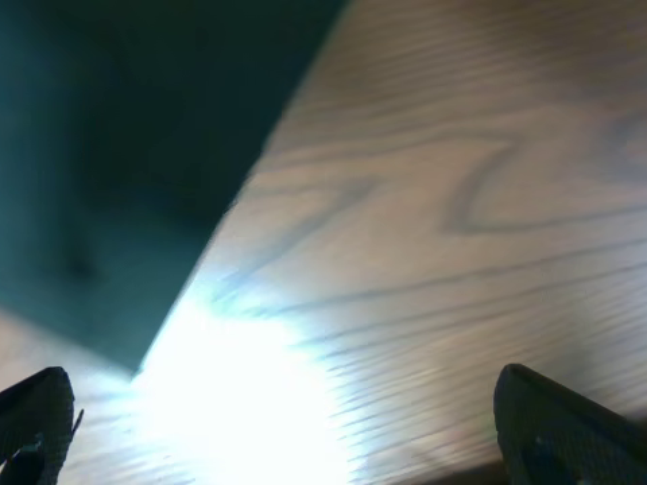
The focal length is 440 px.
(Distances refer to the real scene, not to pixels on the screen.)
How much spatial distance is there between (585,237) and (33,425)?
289 mm

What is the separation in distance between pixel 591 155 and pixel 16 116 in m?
0.311

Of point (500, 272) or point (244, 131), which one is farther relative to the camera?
point (500, 272)

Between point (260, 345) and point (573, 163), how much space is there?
20.7 cm

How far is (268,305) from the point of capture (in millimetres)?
242

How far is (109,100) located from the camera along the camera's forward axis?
20.8 centimetres

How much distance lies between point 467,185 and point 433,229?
31 mm

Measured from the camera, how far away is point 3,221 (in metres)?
0.206

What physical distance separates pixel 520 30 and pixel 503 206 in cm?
9.5

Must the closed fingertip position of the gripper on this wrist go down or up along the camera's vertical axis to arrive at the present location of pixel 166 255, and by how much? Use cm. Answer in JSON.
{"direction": "up", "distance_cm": 2.7}

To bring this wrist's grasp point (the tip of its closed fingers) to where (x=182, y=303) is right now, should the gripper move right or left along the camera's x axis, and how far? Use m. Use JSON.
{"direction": "left", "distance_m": 0.067}

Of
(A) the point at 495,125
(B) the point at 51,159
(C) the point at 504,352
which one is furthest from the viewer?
(C) the point at 504,352

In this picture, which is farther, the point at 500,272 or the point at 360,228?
the point at 500,272

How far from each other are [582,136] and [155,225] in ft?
0.800

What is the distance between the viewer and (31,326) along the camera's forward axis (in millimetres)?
217

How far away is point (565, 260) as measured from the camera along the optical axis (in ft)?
0.900

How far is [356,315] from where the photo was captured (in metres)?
0.254

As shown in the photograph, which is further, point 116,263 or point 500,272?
point 500,272

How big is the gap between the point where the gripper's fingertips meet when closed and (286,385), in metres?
0.166

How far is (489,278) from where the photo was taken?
266mm

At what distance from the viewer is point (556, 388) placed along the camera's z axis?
3.27 inches

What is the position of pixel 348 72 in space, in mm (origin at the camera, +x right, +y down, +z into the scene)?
(12, -89, 230)

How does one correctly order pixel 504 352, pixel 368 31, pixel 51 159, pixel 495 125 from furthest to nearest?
1. pixel 504 352
2. pixel 495 125
3. pixel 368 31
4. pixel 51 159

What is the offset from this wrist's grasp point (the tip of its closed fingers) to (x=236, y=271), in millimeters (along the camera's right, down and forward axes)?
(-37, -19, 141)

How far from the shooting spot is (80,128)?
207 mm

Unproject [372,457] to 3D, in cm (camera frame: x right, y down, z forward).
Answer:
(2.9, 13.2, 27.1)

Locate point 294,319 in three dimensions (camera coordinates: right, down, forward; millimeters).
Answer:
(-17, 44, 247)
